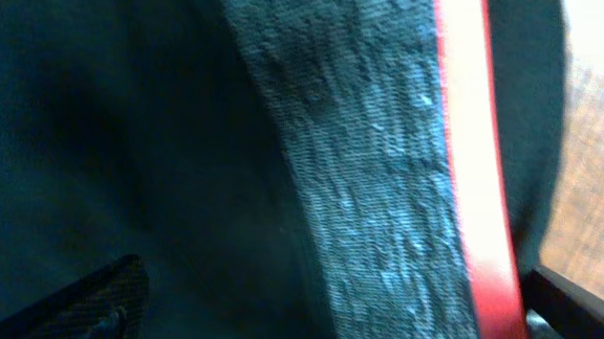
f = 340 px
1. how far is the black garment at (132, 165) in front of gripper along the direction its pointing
0.020 m
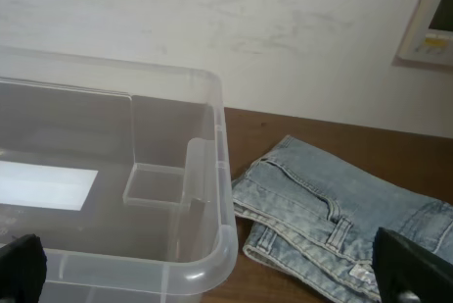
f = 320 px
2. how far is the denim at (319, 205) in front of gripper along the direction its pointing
0.215 m
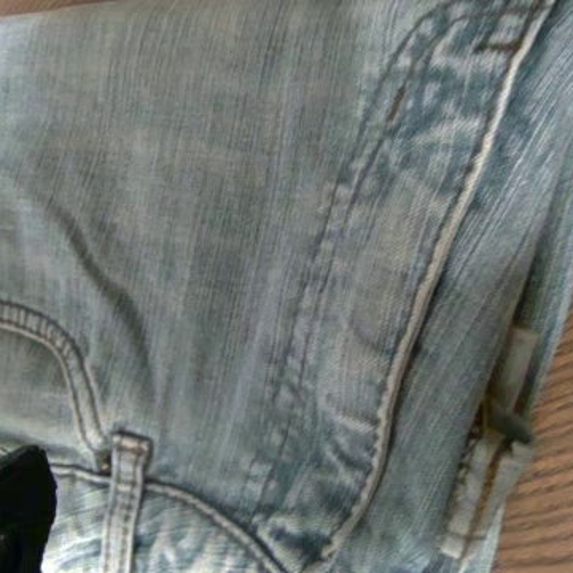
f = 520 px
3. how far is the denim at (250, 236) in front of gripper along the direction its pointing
0.069 m
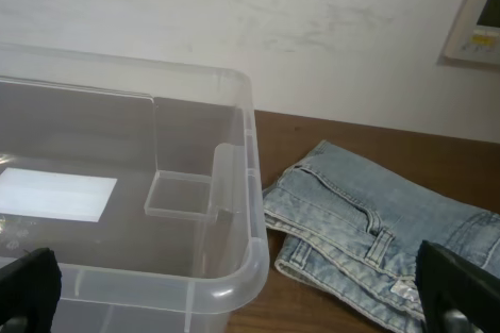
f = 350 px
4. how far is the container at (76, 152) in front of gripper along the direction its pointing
0.291 m
